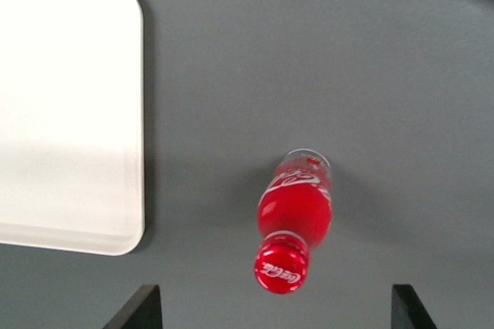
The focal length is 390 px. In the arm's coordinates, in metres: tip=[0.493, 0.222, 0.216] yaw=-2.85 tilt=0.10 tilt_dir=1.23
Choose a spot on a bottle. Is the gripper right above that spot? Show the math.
Bottle: pixel (293, 215)
Where the gripper would land: (286, 233)
Gap right in the picture ≈ 0.002 m
Gap up in the picture ≈ -0.002 m
Picture right, in the arm's axes = (cos(yaw), sin(yaw)) = (cos(-2.85), sin(-2.85)) = (-0.958, -0.287)
Picture up, in the arm's axes = (-sin(yaw), cos(yaw)) = (0.287, -0.958)
Move = gap right × picture right + gap up × picture up = 0.002 × (-0.958, -0.287) + (-0.002) × (0.287, -0.958) = (-0.002, 0.001) m
Target = tip + move = (0.493, 0.222) + (-0.002, 0.001) = (0.491, 0.223) m
Length of the move = √((-0.002)² + 0.001²) = 0.002 m
Lined up (within 0.02 m)? 0.002 < 0.02, so yes
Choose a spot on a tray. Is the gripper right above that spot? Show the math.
Tray: pixel (55, 39)
Where the gripper would land: (286, 233)
Gap right in the picture ≈ -0.229 m
Gap up in the picture ≈ 0.123 m
Picture right, in the arm's axes = (cos(yaw), sin(yaw)) = (cos(-2.85), sin(-2.85)) = (-0.958, -0.287)
Picture up, in the arm's axes = (-sin(yaw), cos(yaw)) = (0.287, -0.958)
Move = gap right × picture right + gap up × picture up = -0.229 × (-0.958, -0.287) + 0.123 × (0.287, -0.958) = (0.255, -0.052) m
Target = tip + move = (0.493, 0.222) + (0.255, -0.052) = (0.748, 0.170) m
Length of the move = √(0.255² + (-0.052)²) = 0.260 m
Lined up (within 0.02 m)? 0.260 ≥ 0.02, so no
